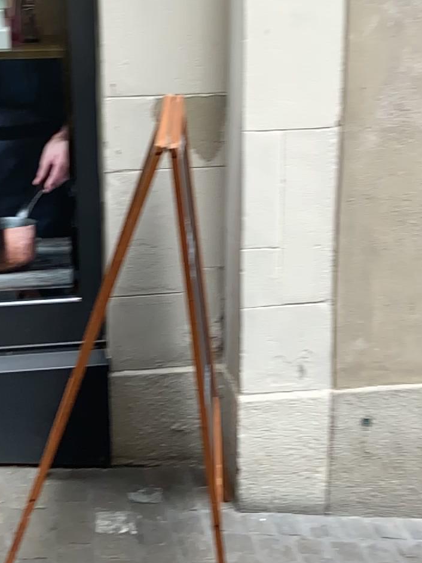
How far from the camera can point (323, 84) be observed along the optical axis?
2.41 m

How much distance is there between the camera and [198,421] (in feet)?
7.85

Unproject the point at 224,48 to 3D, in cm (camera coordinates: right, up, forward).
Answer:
(4, 63, 255)

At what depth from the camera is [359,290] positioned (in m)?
2.62

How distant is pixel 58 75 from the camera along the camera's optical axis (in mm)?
2541

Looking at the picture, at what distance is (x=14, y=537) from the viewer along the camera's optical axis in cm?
236

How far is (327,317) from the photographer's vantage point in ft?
8.56

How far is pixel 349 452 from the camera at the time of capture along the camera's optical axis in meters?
2.77

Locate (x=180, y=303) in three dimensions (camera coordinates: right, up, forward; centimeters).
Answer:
(-9, -6, 272)

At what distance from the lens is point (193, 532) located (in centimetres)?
258

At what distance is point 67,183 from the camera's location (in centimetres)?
262

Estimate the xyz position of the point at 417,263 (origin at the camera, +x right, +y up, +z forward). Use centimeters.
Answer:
(56, 5, 263)
